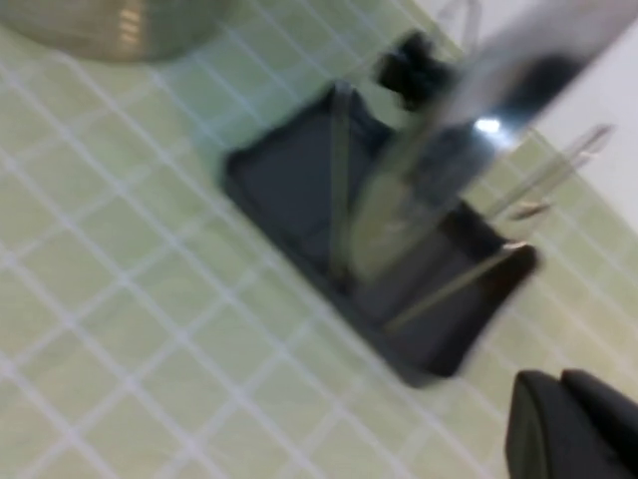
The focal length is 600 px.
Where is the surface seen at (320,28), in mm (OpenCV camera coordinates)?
(3, -186, 505)

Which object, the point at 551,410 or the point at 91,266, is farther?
the point at 91,266

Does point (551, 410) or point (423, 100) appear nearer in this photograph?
point (551, 410)

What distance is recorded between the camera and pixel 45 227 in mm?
364

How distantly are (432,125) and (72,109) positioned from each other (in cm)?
25.0

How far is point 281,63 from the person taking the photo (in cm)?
47.6

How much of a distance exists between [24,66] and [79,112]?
46 millimetres

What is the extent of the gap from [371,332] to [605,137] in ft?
0.94

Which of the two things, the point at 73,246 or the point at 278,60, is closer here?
the point at 73,246

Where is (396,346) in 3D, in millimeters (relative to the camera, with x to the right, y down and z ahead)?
(53, 63, 401)

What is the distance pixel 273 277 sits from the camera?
405mm

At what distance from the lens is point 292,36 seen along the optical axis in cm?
49.0

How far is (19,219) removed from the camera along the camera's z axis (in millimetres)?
360

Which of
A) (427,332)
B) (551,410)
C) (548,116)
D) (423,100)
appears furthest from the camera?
(548,116)

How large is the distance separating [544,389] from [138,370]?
289 mm

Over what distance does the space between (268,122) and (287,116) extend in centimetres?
1.8

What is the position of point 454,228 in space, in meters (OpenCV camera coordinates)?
(0.108, -0.019, 0.479)

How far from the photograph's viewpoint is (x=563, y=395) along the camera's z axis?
10.3cm

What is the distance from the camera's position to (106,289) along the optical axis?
1.191 feet

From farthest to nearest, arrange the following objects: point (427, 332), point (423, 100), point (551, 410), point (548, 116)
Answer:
1. point (548, 116)
2. point (427, 332)
3. point (423, 100)
4. point (551, 410)

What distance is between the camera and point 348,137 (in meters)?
0.48

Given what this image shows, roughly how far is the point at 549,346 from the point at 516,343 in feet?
0.10

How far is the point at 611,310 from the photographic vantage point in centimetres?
50.7
